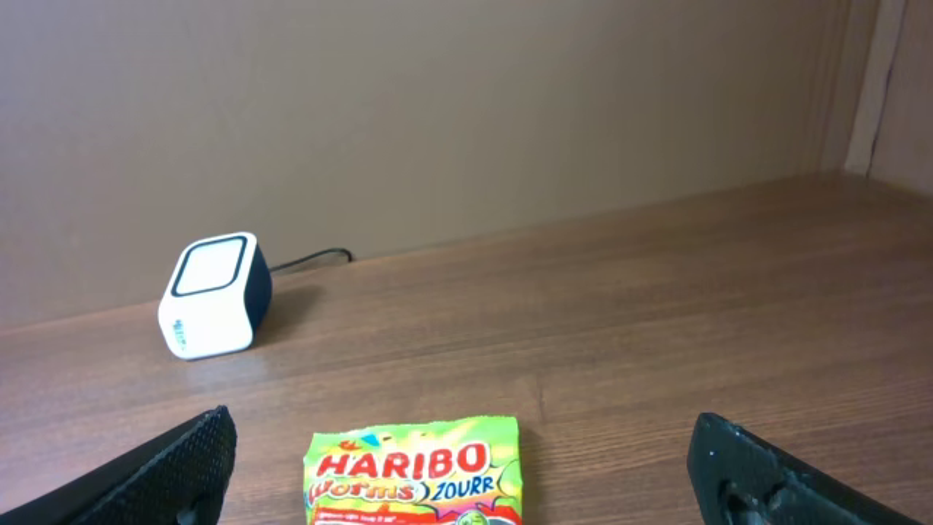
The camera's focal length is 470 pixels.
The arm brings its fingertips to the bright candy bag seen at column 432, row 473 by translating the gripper 19 millimetres left, 160 millimetres down and 131 millimetres forward.
